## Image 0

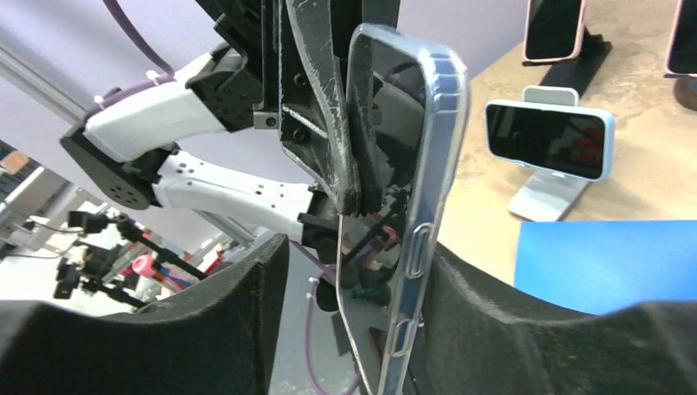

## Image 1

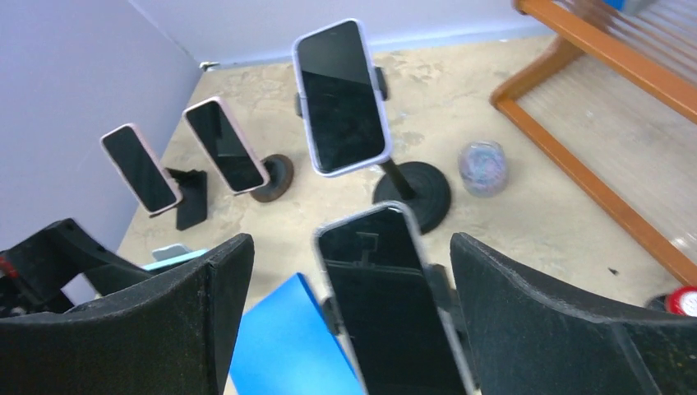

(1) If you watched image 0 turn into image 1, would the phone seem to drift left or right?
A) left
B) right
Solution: A
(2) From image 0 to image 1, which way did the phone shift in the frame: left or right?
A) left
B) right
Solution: A
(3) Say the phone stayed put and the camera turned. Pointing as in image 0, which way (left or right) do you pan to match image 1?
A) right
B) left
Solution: A
